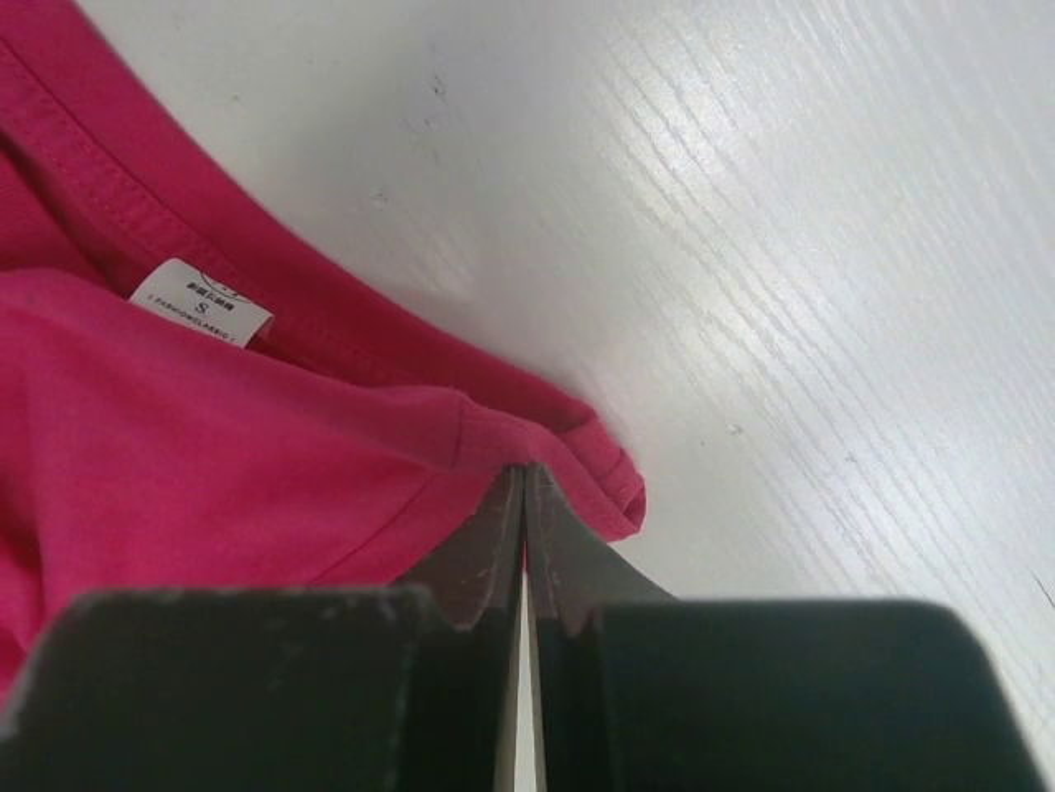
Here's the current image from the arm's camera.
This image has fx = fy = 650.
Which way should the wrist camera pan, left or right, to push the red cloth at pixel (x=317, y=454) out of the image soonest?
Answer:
right
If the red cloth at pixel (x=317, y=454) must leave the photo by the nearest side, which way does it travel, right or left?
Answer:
left
